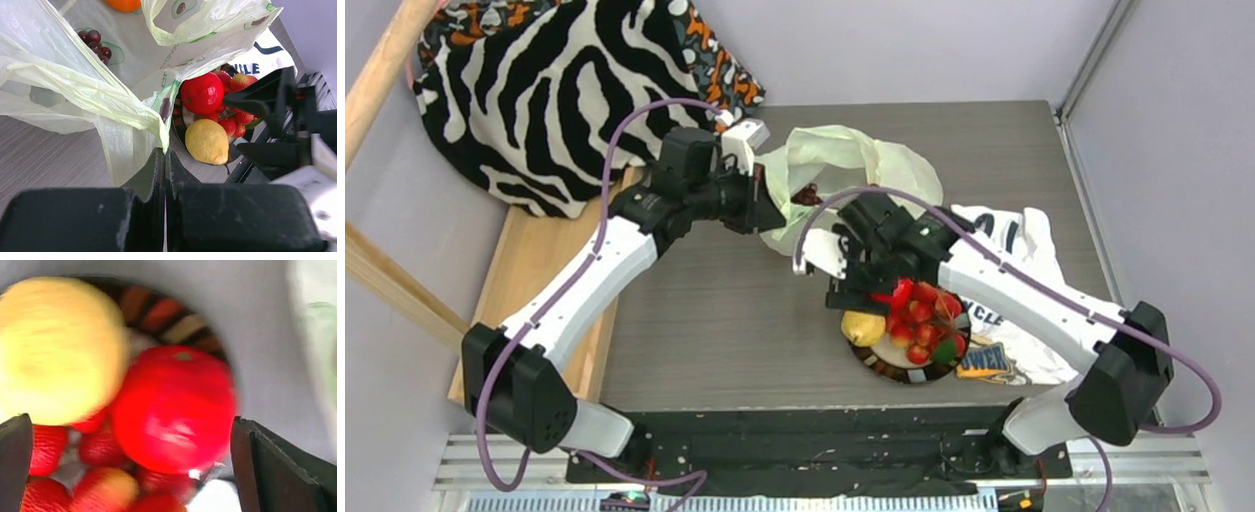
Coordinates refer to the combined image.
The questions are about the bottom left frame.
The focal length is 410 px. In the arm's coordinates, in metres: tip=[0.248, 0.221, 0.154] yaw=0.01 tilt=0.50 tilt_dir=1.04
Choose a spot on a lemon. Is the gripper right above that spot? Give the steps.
Lemon: at (45, 351)
Going straight down, the gripper lands at: (106, 370)
Gap right in the picture ≈ -0.027 m
Gap up in the picture ≈ 0.013 m
Picture right, in the arm's axes = (cos(yaw), sin(yaw)) = (cos(0.01), sin(0.01)) = (1.000, 0.010)
Picture up, in the arm's axes = (-sin(yaw), cos(yaw)) = (-0.010, 1.000)
Move = gap right × picture right + gap up × picture up = -0.027 × (1.000, 0.010) + 0.013 × (-0.010, 1.000) = (-0.027, 0.013) m
Target = tip + move = (0.248, 0.221) + (-0.027, 0.013) = (0.221, 0.234) m
Distance to move = √((-0.027)² + 0.013²) = 0.030 m
Lined up (within 0.02 m)? 0.030 ≥ 0.02, so no
